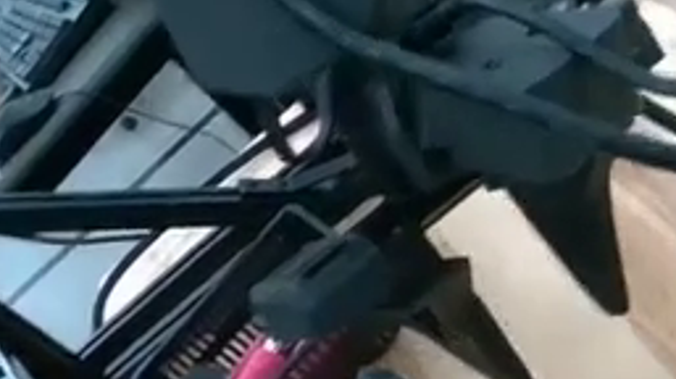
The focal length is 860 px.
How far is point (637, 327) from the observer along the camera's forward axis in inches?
15.61

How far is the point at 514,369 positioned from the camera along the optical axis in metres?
0.33

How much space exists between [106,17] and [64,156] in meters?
0.20

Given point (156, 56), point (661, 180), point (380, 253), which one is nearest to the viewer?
point (380, 253)

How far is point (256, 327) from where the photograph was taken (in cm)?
53.5

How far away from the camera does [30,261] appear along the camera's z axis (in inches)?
121.06

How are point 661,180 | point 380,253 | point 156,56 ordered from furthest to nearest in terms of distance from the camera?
point 156,56 > point 661,180 > point 380,253

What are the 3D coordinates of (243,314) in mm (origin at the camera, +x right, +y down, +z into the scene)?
(-61, 79, 534)

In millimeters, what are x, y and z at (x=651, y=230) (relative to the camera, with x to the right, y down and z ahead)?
(145, 20, 427)

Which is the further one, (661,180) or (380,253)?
(661,180)

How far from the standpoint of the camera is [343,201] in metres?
0.58

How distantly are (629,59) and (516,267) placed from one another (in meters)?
0.21

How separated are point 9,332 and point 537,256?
1.155ft

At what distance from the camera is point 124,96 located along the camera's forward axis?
0.98m

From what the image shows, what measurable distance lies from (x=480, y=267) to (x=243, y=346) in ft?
0.52

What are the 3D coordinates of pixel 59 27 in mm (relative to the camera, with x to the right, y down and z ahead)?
(-351, -203, 1050)

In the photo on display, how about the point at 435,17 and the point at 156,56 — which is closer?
the point at 435,17

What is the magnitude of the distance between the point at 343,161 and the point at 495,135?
0.999 feet

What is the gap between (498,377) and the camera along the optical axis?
0.33 m

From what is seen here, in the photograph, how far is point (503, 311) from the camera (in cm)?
44.8

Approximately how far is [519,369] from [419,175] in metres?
0.09

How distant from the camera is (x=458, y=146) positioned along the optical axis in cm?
28.9
